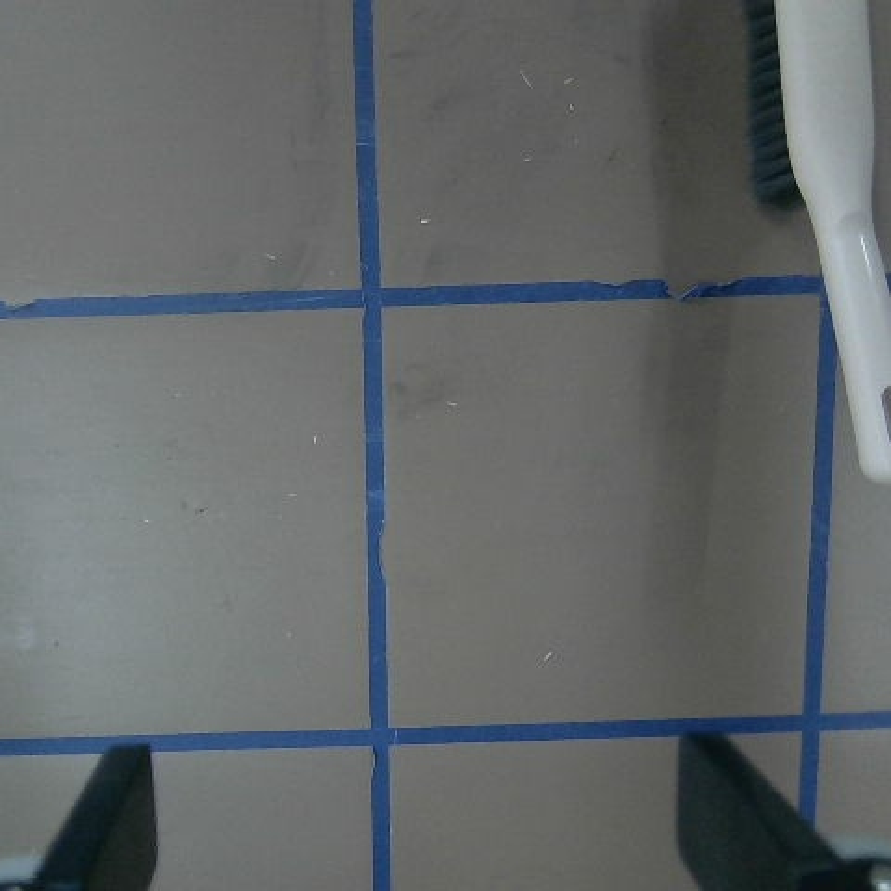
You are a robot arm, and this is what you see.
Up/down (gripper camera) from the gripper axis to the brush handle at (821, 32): up
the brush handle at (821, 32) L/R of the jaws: right
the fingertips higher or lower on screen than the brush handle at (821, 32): lower
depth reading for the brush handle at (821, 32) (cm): 37.8
